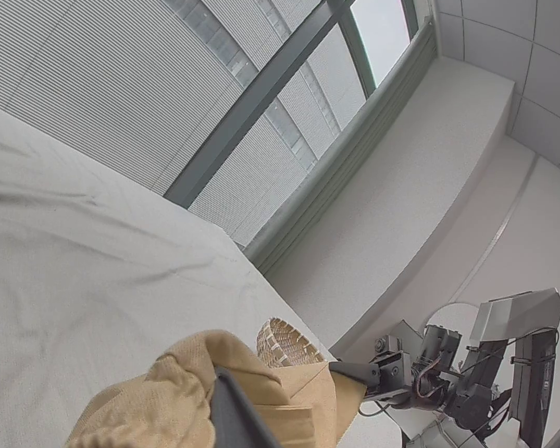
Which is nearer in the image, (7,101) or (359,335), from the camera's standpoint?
(7,101)

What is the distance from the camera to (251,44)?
1303 millimetres

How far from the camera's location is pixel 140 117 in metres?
1.089

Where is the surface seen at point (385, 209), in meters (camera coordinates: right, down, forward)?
(0.810, -0.112, 2.103)

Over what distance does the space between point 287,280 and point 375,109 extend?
146.8 centimetres

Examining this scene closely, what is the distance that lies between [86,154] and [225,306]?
92.1 centimetres

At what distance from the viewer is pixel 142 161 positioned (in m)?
1.210

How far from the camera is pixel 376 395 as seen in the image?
1.099 ft

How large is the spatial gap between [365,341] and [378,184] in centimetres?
138.4

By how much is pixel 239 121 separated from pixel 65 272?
1256mm

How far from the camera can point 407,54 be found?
1.977 metres

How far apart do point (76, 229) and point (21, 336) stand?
11.66 inches

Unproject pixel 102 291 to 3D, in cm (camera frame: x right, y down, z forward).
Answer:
(-28.1, 11.3, 36.4)

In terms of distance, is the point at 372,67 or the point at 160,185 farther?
the point at 372,67

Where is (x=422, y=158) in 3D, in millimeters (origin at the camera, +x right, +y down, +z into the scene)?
(1149, -502, 2105)

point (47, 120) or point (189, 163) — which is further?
point (189, 163)

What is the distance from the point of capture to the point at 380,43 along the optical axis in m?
1.955

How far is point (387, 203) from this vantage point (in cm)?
210.7

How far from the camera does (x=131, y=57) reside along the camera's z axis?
0.913m

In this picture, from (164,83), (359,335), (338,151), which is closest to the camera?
(164,83)

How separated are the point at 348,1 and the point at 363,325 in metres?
2.423

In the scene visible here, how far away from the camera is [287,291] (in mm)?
2138

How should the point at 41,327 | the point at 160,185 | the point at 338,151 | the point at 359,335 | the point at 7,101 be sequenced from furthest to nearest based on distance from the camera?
the point at 359,335 > the point at 338,151 > the point at 160,185 > the point at 7,101 > the point at 41,327
